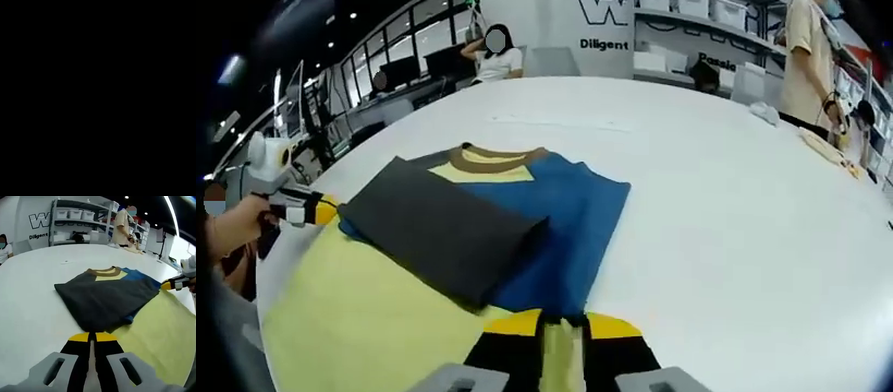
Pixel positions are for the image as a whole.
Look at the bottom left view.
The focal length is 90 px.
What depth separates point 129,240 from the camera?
1.147 m

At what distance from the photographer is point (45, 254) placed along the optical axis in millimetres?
431

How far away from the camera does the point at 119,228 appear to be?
1.060m

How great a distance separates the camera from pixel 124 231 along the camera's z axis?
106.8 centimetres

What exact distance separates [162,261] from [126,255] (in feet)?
3.720

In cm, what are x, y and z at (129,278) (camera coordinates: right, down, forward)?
(10.9, -5.4, 28.5)

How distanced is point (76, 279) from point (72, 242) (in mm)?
2027

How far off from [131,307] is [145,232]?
524.2 centimetres

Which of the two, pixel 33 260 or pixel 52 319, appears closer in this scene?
pixel 52 319

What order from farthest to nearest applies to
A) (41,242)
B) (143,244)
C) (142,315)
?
(143,244)
(41,242)
(142,315)

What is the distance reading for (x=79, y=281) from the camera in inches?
8.90

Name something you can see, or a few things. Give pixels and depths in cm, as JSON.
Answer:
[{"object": "shelving", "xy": [78, 224], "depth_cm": 198.6}, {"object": "white tabletop", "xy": [20, 302], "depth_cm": 13.9}, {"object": "garment", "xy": [106, 294], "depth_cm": 18.5}, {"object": "pale yellow template", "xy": [159, 327], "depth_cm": 14.3}]

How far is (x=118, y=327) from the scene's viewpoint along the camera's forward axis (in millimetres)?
135

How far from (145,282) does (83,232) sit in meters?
2.818

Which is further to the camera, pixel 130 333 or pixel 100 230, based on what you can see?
pixel 100 230

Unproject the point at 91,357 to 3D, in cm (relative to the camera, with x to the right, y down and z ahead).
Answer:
(-0.7, 8.5, 9.2)

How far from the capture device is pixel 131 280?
272 millimetres

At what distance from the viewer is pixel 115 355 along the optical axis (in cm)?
5.9
